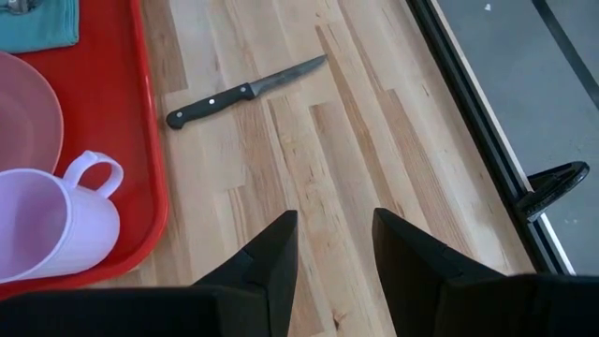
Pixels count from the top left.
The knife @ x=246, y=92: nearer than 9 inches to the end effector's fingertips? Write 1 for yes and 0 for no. 0
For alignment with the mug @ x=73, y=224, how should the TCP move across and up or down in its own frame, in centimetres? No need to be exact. 19 centimetres to the left, then 7 centimetres down
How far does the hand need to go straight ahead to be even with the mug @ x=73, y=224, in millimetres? 111 millimetres
